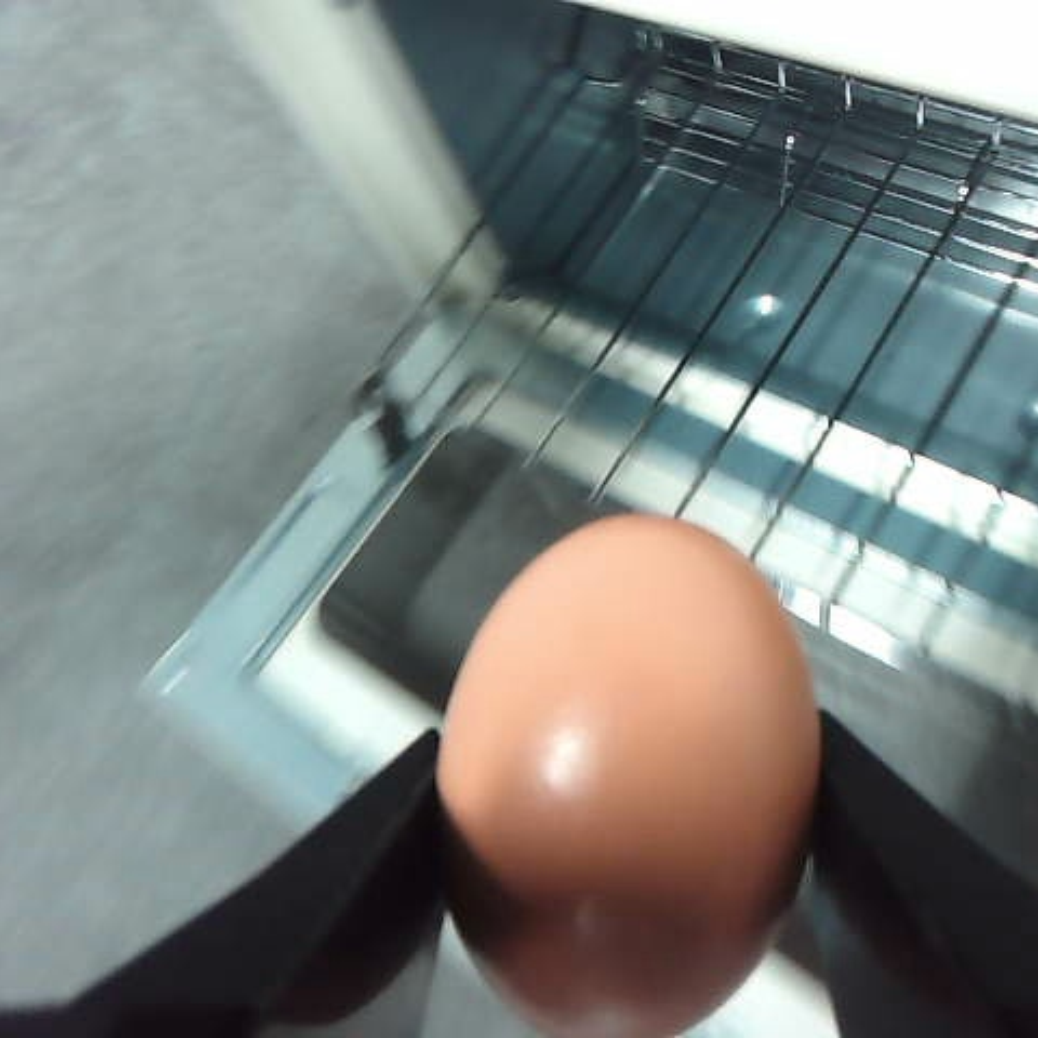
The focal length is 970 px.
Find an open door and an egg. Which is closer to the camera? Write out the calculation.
Open door: at (325, 647), depth ≈ 35.4 cm
Egg: at (632, 755), depth ≈ 9.1 cm
Comparison: 9.1 < 35.4
Closer: egg
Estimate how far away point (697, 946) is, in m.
0.09
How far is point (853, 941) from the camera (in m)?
0.10
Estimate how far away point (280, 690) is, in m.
0.35
